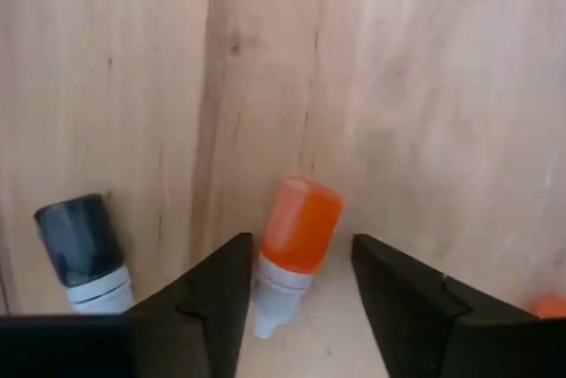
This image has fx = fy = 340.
Prompt: Estimate the camera's range to the orange-capped vial seen at (303, 221). Reply in plain English.
Response: Somewhere near 95 millimeters.

Prompt: Give your best guess for how wide the orange-capped vial seen at (303, 221) is. Reply in plain English.
Response: It's about 17 millimeters across.

